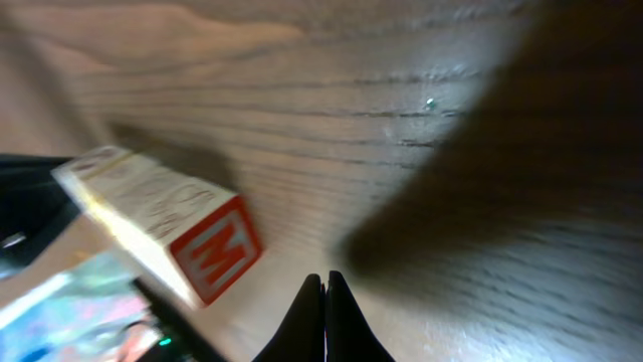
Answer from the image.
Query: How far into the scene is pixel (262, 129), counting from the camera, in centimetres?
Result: around 8.1 cm
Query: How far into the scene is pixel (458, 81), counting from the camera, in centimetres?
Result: around 4.4 cm
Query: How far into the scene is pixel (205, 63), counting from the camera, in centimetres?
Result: around 8.1 cm
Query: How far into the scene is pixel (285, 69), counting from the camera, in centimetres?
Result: around 6.4 cm
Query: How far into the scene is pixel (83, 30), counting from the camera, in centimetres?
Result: around 12.1 cm
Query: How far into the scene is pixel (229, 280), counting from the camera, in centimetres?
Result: around 11.4 cm
